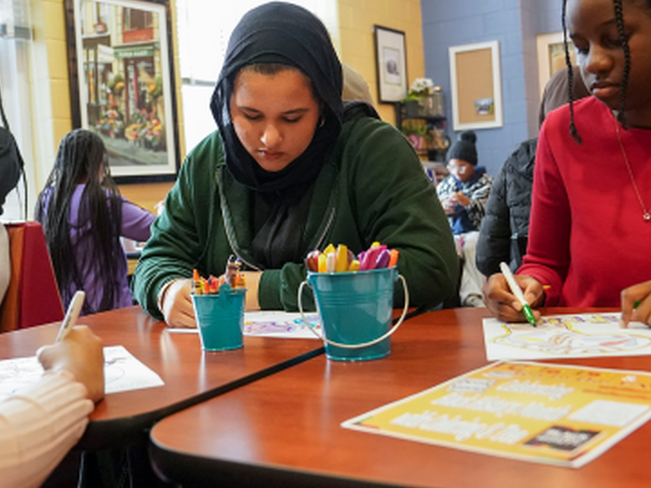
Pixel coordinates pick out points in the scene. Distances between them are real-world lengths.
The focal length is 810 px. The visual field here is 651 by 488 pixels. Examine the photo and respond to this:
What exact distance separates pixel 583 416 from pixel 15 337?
1001 millimetres

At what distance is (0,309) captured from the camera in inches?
92.9

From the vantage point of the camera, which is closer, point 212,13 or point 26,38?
point 26,38

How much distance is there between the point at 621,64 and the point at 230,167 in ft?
2.44

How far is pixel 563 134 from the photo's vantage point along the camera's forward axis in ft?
4.99

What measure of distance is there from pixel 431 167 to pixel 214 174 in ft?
15.3

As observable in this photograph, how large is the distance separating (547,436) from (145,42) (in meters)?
4.22

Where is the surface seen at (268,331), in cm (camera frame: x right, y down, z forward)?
(-9, 14, 126)

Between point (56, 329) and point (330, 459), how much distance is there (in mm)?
883

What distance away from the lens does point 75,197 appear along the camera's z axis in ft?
10.4

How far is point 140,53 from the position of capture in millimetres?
4479

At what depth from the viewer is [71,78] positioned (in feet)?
13.5

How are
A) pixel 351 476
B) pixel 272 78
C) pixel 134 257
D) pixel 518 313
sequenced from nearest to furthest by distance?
pixel 351 476
pixel 518 313
pixel 272 78
pixel 134 257

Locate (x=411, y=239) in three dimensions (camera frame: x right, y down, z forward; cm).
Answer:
(15, -1, 143)

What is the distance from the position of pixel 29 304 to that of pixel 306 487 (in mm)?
1918

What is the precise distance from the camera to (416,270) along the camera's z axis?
1.39 metres

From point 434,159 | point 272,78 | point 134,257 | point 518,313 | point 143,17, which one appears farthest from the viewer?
point 434,159

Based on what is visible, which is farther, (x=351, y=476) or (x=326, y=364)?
(x=326, y=364)

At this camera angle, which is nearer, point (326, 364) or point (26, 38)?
point (326, 364)

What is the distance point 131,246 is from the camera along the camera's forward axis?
3944 mm

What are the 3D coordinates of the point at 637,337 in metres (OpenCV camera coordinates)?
(0.39, 0.12, 1.05)

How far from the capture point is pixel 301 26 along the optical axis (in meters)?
1.51

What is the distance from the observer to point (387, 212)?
150 centimetres
